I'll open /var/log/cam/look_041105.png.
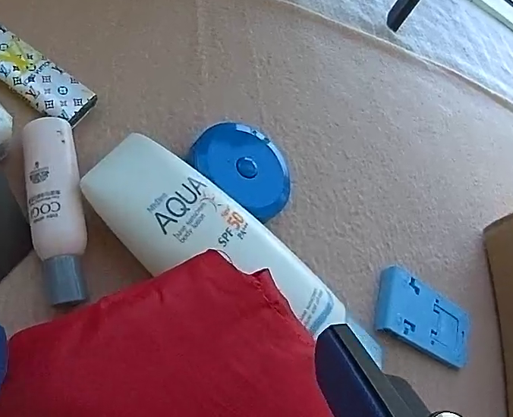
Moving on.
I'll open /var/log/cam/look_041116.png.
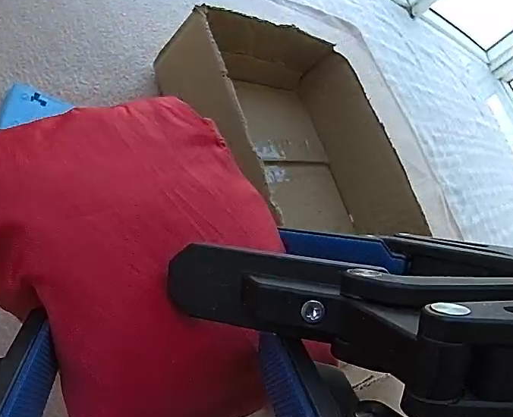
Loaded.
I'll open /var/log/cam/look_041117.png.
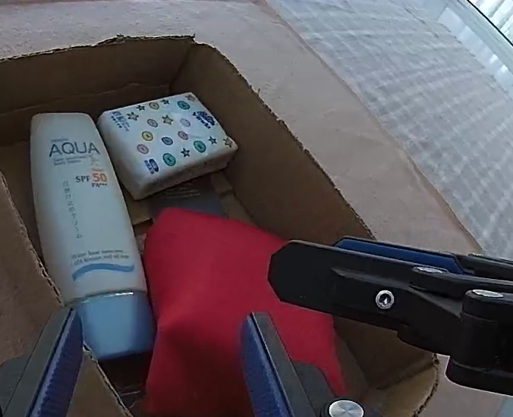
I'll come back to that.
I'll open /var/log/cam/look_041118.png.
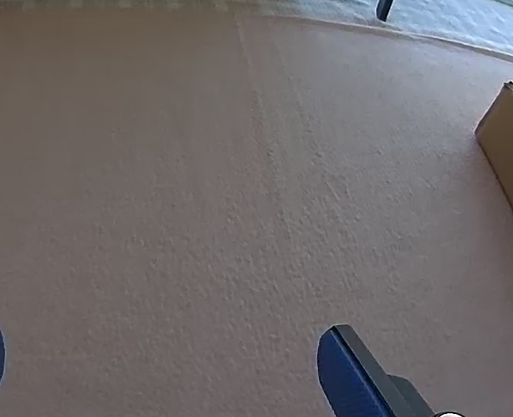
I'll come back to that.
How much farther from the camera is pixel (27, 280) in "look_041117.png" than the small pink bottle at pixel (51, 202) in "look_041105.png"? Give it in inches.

1.0 inches.

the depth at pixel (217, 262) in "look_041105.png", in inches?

5.7 inches.

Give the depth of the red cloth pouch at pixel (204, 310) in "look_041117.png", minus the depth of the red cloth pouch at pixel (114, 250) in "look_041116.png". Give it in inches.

3.3 inches.

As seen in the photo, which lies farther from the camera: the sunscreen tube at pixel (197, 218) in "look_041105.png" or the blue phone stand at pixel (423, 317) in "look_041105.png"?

The blue phone stand.

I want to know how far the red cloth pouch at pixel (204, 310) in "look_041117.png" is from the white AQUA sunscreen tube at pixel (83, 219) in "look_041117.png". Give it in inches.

2.9 inches.

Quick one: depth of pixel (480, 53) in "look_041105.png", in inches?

18.3 inches.

